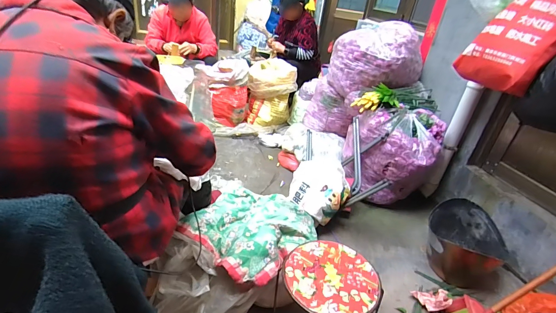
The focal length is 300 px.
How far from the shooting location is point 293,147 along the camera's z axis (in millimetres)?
1862

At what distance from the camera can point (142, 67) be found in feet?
1.811

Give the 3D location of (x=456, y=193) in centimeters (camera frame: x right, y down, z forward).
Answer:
(95.6, 20.0, 159.4)

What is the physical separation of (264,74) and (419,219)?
141.4 centimetres

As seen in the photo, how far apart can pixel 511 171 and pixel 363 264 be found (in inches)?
38.05

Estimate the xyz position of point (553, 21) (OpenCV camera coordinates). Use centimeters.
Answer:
(90.8, -44.7, 98.2)

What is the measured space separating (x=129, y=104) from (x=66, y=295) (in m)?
0.322

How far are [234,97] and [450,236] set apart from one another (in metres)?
1.561

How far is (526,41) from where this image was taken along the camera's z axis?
39.99 inches

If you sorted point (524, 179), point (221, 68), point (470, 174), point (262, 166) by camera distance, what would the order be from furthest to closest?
point (221, 68), point (262, 166), point (470, 174), point (524, 179)

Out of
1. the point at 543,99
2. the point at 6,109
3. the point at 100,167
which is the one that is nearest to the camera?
the point at 6,109

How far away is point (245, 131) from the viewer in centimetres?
216.8

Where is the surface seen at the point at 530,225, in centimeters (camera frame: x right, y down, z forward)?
(107.4, 29.3, 126.5)

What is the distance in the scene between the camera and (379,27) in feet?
5.346

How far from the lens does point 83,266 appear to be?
0.364m

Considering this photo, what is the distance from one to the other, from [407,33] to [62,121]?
161.0cm

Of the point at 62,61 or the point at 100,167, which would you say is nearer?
the point at 62,61

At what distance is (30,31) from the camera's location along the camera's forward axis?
482mm

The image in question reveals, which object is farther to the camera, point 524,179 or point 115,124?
point 524,179

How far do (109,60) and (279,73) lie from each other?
5.866ft

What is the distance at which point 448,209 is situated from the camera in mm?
1496

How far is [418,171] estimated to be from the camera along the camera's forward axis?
1.484 meters

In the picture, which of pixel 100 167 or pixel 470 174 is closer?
pixel 100 167
